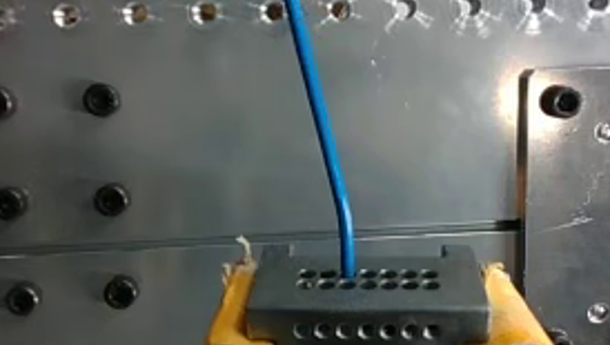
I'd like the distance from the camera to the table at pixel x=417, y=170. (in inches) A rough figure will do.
8 in

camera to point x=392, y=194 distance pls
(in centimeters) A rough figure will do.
21 cm

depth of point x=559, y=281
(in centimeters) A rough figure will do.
21 cm

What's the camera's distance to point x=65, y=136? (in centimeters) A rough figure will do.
21 cm

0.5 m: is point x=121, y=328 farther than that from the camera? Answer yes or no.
no

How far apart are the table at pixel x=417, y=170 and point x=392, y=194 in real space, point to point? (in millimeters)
11 mm

